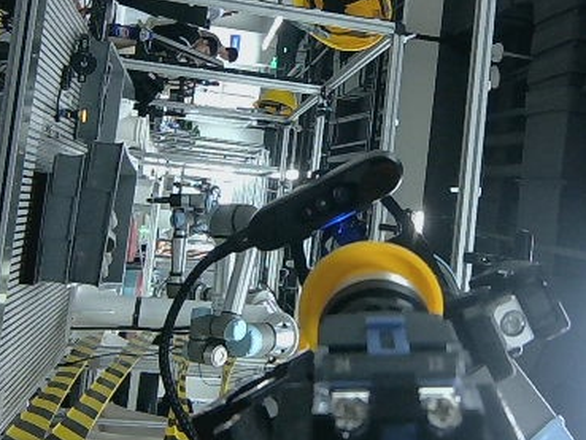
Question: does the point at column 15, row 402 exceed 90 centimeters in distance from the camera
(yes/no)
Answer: Yes.

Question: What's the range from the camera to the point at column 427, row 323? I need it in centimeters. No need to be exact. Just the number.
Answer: 16

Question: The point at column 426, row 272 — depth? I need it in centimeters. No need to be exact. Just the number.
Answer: 20

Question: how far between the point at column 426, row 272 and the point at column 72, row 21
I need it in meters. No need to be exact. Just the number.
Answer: 2.27

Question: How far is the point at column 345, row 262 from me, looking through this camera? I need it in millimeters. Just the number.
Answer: 199

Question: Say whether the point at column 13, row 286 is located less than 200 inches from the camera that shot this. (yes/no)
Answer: Yes.

